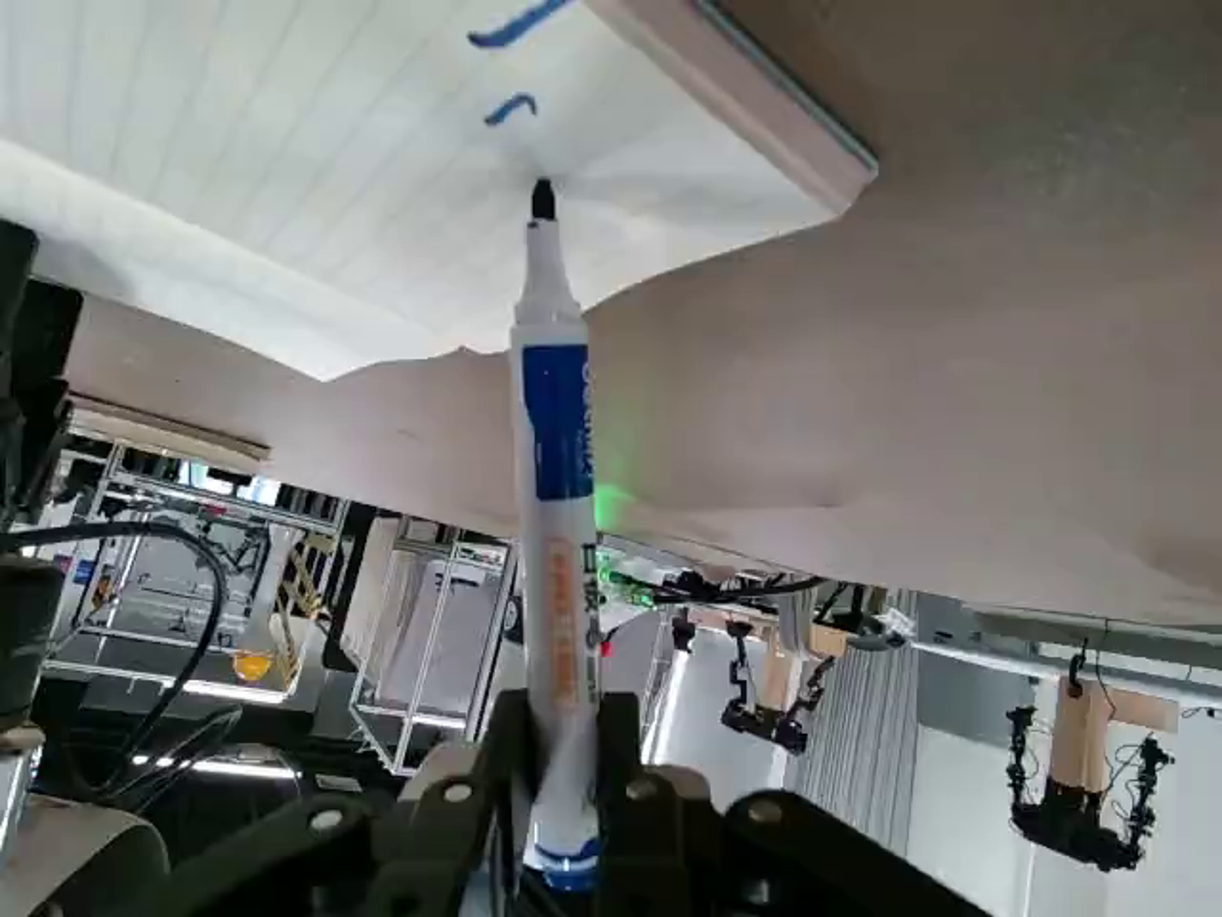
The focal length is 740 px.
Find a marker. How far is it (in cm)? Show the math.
Pixel: (548, 335)
Edge pixels: (521, 536), (594, 533)
Size in the image = sqrt((594 - 521)^2 + (536 - 533)^2) = 73 px
Physical size ≈ 1.3 cm
Depth = focal length * physical size / size in the image = 740 * 1.3 / 73 = 13.2 cm
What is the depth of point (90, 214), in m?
0.20
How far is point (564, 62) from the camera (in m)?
0.10
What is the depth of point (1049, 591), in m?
0.48
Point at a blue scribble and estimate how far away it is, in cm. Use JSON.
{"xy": [503, 37], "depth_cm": 9.7}
